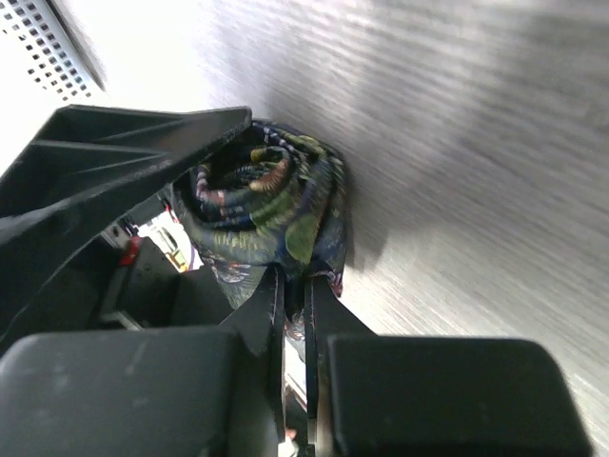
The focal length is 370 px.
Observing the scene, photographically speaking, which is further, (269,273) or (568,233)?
(269,273)

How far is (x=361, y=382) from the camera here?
0.121 ft

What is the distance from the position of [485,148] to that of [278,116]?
8.9cm

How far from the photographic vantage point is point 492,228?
0.307 ft

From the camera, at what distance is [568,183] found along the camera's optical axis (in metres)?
0.071

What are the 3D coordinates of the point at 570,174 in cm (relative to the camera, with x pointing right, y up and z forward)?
(5.0, 1.0, 7.0)

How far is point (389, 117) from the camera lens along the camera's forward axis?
0.099 metres

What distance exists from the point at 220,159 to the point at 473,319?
10.8 centimetres

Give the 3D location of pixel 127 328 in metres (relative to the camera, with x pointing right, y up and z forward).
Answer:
(-0.086, -0.049, 0.178)

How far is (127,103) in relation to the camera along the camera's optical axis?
41.1 cm

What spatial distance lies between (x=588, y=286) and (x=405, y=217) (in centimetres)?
5.2

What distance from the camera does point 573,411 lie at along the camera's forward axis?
31 millimetres

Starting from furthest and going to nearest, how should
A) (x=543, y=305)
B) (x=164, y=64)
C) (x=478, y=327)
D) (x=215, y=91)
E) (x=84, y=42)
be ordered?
1. (x=84, y=42)
2. (x=164, y=64)
3. (x=215, y=91)
4. (x=478, y=327)
5. (x=543, y=305)

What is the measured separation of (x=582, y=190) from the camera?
0.070 metres

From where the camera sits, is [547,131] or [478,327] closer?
[547,131]

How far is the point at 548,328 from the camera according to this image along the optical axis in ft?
0.322

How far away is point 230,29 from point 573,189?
0.124m

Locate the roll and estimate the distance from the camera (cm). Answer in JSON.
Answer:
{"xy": [267, 204], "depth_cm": 12.2}
